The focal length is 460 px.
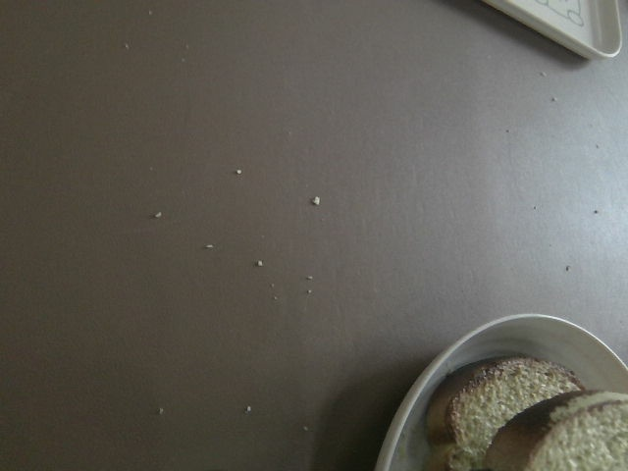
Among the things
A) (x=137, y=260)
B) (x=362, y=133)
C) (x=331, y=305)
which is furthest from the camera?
(x=362, y=133)

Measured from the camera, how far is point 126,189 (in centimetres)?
18.7

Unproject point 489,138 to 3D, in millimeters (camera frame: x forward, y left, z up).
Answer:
(288, -110, 63)

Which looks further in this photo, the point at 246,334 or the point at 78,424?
the point at 246,334

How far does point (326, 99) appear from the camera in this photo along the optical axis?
240 millimetres

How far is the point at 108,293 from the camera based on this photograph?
0.176 m

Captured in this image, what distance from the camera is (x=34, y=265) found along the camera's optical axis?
16.7 centimetres

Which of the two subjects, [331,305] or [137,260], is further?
[331,305]

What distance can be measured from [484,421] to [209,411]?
0.403 feet

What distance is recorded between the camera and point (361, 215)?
0.234 meters

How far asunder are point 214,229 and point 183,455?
3.58 inches

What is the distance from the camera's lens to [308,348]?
0.205m

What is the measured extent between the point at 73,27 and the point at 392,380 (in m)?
0.212

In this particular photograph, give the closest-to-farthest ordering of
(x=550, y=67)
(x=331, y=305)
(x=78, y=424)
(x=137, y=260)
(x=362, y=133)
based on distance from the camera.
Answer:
(x=78, y=424)
(x=137, y=260)
(x=331, y=305)
(x=362, y=133)
(x=550, y=67)

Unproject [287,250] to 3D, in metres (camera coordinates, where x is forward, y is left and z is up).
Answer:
(0.212, 0.012, -0.006)

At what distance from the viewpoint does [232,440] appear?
0.183m

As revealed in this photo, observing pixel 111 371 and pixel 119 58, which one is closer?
pixel 111 371

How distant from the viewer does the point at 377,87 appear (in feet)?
0.844

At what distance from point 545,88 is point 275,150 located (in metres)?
0.222

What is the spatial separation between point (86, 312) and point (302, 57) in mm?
162

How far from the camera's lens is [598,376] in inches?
10.00

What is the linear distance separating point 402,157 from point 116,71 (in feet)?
0.488

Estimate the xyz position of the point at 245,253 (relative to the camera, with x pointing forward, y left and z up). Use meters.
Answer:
(0.203, 0.031, -0.007)
